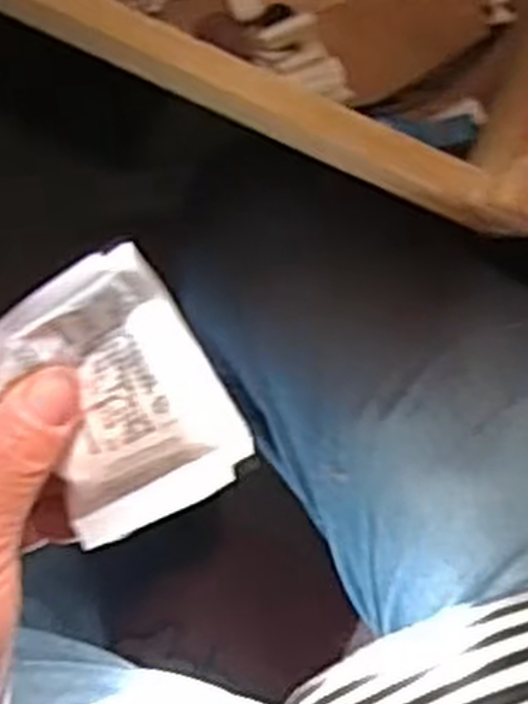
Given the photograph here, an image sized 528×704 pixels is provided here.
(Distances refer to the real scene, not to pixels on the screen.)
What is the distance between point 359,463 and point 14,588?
0.708 ft

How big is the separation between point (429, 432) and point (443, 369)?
2.7 centimetres

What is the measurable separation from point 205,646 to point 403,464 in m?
0.61

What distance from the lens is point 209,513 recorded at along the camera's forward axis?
100.5 cm

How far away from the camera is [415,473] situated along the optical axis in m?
0.45

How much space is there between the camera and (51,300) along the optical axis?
0.28 m

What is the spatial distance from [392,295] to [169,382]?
0.23m

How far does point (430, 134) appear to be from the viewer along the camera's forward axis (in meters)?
0.44

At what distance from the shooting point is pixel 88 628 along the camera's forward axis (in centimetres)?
68.9

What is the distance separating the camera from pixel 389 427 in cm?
45.6

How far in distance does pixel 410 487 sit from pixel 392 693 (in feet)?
0.36

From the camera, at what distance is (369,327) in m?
0.48

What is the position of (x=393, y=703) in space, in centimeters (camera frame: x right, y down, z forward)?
(4.3, 11.6, 35.5)

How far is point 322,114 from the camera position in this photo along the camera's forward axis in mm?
360

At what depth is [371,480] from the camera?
1.527 feet

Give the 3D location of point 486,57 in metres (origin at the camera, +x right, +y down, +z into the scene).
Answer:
(0.092, -0.122, 0.435)

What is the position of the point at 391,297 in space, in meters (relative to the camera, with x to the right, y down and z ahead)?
(0.060, -0.026, 0.499)
